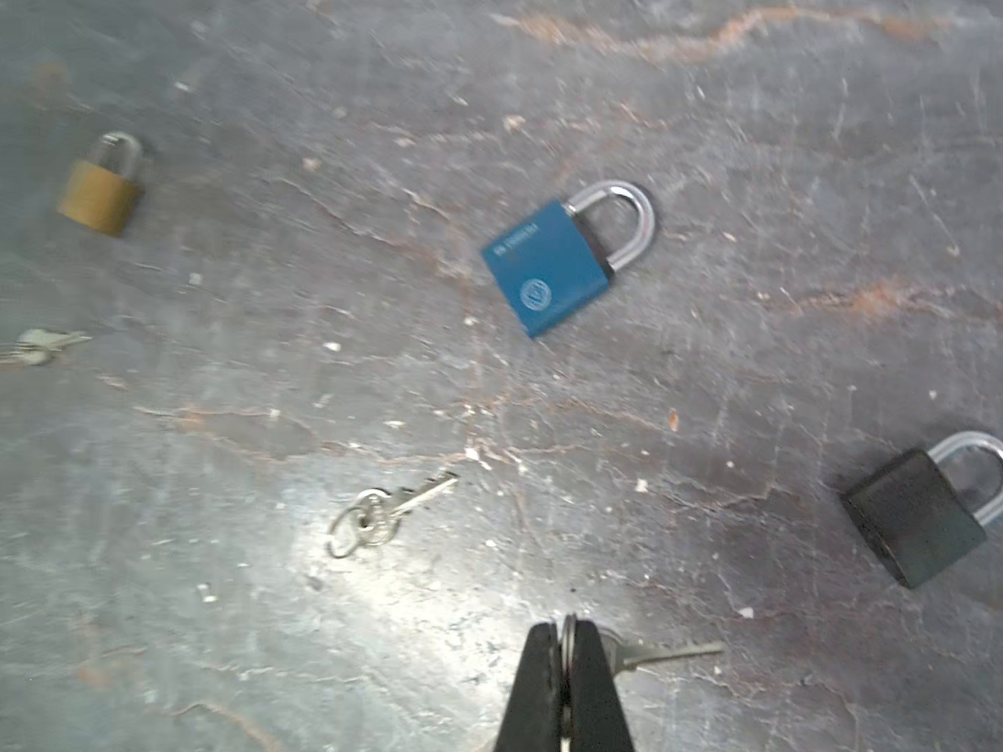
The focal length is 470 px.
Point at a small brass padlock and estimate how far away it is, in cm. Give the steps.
Location: (99, 198)
Edges: (86, 225), (127, 134)
Apparent span = sqrt((127 - 86)**2 + (225 - 134)**2) = 100 px
Actual span ~ 4.5 cm
Depth = focal length * actual span / apparent span = 470 * 4.5 / 100 = 21.1 cm
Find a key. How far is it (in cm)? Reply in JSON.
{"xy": [624, 654], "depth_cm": 16.3}
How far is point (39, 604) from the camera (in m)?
0.192
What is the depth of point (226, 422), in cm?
19.1
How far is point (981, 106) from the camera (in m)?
0.169
